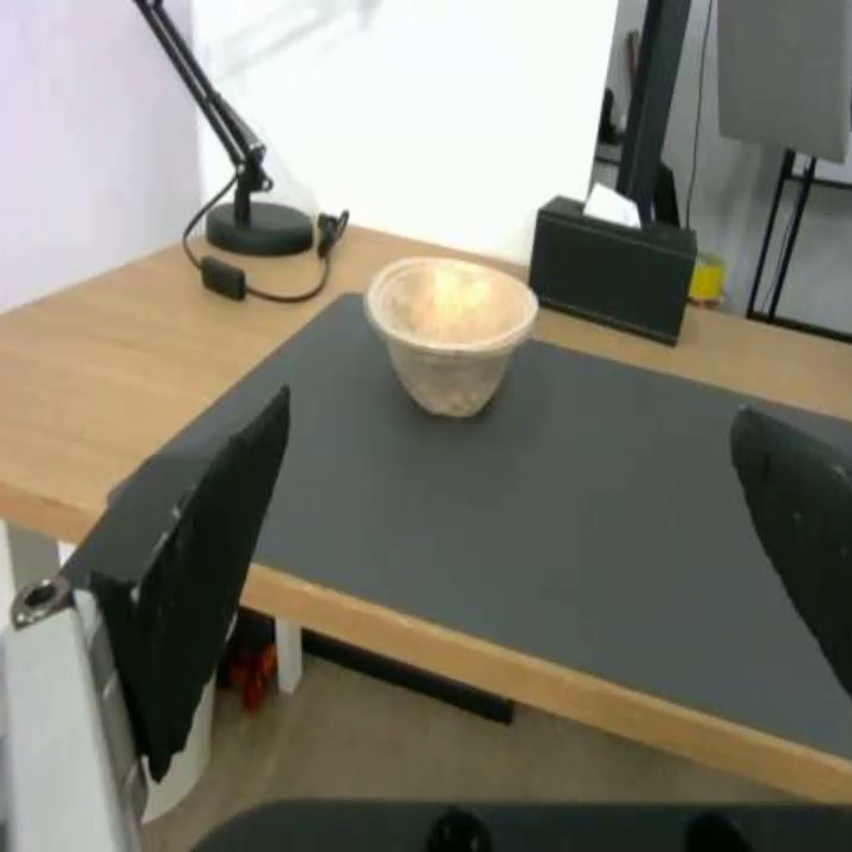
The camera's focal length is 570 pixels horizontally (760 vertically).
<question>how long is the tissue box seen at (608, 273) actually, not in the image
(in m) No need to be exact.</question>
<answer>About 0.19 m.</answer>
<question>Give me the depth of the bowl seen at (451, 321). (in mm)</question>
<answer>573 mm.</answer>
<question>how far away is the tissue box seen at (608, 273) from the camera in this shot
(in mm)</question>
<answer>Somewhere near 720 mm.</answer>
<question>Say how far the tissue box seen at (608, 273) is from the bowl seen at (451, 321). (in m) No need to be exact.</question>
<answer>Best guess: 0.25 m.</answer>
